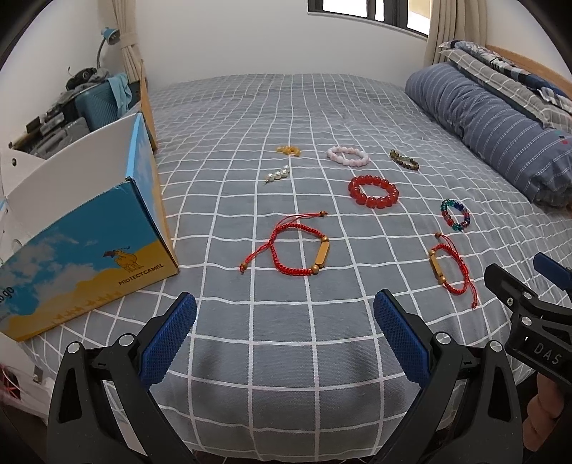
Of point (x=100, y=209) and the orange trinket located at (x=289, y=151), the lower depth value goes to point (x=100, y=209).
Of point (x=188, y=146) and point (x=383, y=77), the lower depth value goes to point (x=188, y=146).
Of point (x=330, y=67) and point (x=333, y=168), the lower depth value goes to point (x=333, y=168).
Of point (x=324, y=337) and point (x=330, y=202), the lower depth value goes to point (x=324, y=337).
distance from the orange trinket located at (x=289, y=151) to point (x=188, y=146) is roughly 8.8 in
